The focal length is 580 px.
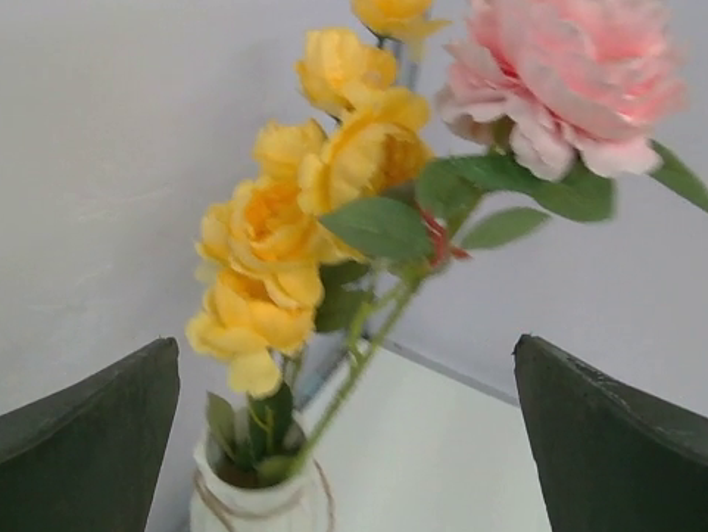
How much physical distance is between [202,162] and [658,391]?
0.537m

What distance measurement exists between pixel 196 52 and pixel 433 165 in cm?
20.8

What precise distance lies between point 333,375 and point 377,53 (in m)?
0.504

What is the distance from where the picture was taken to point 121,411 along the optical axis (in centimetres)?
11.1

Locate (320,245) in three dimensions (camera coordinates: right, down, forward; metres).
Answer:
(-0.016, -0.009, 0.269)

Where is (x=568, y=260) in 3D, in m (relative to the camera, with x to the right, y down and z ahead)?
(0.228, -0.006, 0.610)

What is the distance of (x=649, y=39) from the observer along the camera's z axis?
0.558 ft

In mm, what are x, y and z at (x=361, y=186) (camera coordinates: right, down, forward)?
(3, -33, 241)

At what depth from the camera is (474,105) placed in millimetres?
188

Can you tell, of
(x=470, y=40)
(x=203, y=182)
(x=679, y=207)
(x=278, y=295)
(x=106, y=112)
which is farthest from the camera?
(x=679, y=207)

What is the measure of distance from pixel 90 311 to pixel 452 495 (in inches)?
16.47

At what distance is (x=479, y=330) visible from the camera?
705 millimetres

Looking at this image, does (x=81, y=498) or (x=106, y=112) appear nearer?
(x=81, y=498)

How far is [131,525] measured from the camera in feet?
0.379

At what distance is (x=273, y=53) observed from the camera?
16.74 inches

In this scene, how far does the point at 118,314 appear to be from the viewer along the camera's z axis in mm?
377

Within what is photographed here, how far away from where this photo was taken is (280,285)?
273mm

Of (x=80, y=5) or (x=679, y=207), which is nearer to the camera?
(x=80, y=5)

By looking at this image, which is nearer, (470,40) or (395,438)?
(470,40)

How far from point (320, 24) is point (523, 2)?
32.2 centimetres

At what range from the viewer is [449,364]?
74.8cm

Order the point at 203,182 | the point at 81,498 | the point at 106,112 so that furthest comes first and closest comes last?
1. the point at 203,182
2. the point at 106,112
3. the point at 81,498

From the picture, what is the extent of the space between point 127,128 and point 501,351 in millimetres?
519
